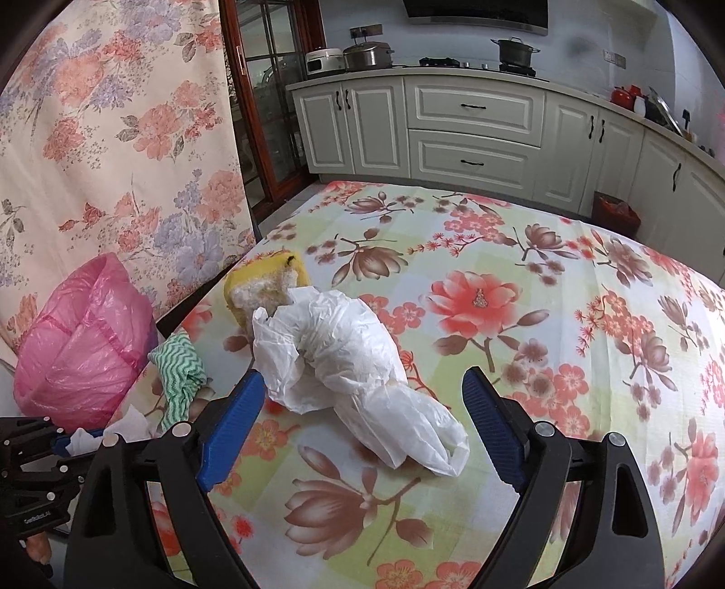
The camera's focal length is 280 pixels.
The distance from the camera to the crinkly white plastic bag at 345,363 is 13.6 centimeters.
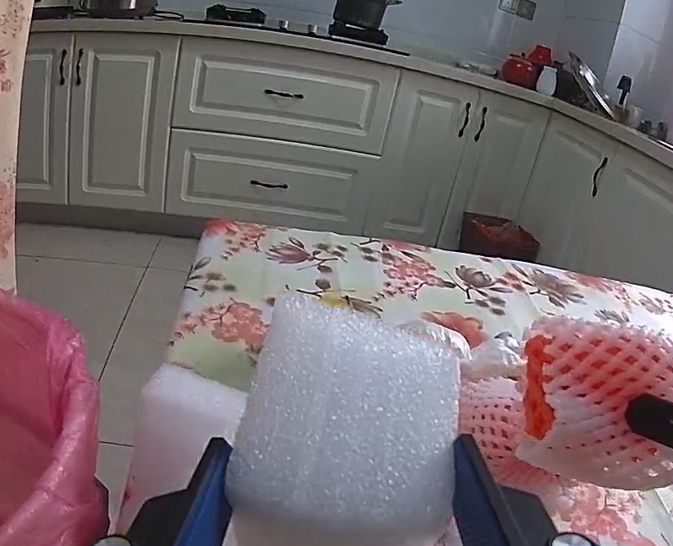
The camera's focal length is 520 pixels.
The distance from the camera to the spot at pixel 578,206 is 154.7 centimeters.
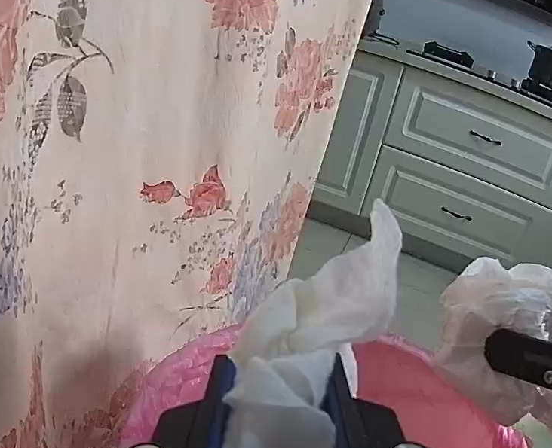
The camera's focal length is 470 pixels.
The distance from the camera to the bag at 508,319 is 17.9 centimeters.
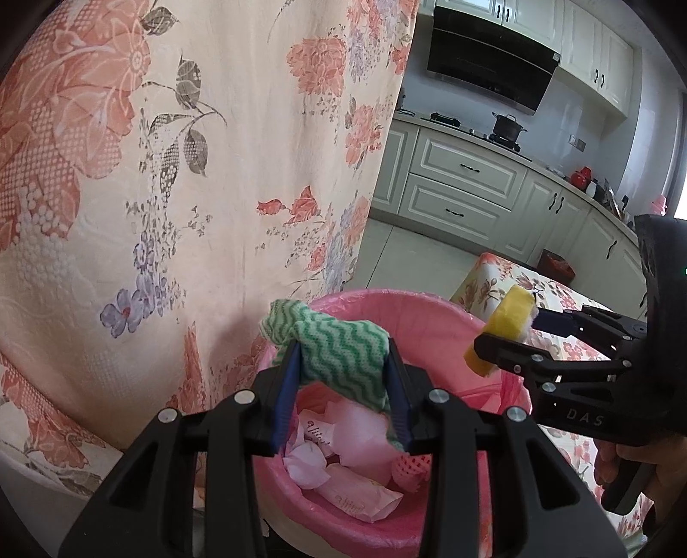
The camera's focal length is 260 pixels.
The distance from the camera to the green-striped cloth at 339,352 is 10.8 centimeters.
